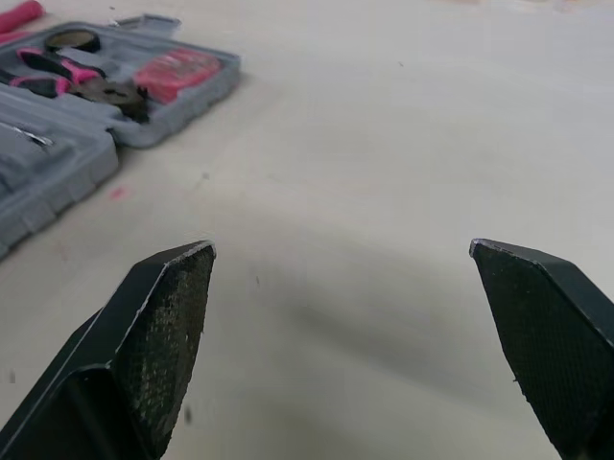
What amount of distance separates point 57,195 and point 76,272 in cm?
4.7

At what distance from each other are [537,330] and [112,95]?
28.1cm

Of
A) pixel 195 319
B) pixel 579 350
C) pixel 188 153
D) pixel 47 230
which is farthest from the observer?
pixel 188 153

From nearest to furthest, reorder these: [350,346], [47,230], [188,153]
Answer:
[350,346]
[47,230]
[188,153]

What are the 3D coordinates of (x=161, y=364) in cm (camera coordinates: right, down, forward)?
(-2.7, 2.4, 6.8)

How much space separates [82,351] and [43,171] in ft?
0.67

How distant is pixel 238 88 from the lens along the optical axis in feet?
0.96

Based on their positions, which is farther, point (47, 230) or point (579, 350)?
point (47, 230)

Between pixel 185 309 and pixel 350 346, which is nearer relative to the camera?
pixel 185 309

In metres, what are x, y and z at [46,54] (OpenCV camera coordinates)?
(-0.212, -0.143, 0.301)

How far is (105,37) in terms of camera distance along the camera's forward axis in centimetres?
32.9

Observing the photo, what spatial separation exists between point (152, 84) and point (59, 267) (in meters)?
0.15

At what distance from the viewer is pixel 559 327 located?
66mm

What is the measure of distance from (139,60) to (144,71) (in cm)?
3.7

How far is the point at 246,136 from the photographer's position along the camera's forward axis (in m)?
0.25

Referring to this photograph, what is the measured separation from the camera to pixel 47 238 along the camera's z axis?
188 millimetres

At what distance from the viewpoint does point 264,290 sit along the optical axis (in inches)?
6.31

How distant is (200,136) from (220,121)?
20 millimetres

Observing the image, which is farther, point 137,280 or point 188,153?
point 188,153

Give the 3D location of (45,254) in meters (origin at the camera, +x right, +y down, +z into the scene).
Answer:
(-0.128, 0.012, 0.181)

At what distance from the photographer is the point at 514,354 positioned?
0.268 feet

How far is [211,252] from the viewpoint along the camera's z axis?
102 mm

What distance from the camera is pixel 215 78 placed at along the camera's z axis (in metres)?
0.27
